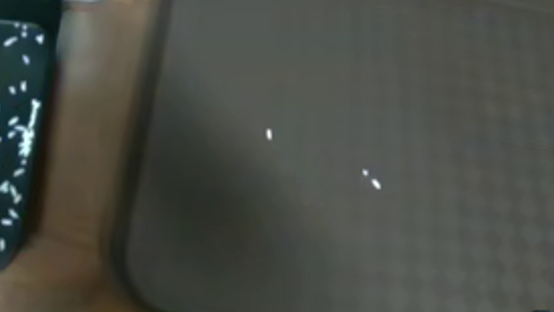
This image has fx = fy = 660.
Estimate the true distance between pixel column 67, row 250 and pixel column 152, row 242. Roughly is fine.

Close to 5 cm.

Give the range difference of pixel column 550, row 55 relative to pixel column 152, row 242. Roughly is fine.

About 13 cm.

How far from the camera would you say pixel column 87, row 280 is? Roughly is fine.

Depth: 35 cm.

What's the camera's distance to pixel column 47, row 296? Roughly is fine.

Roughly 34 cm.

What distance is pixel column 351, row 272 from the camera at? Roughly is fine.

Approximately 39 cm.

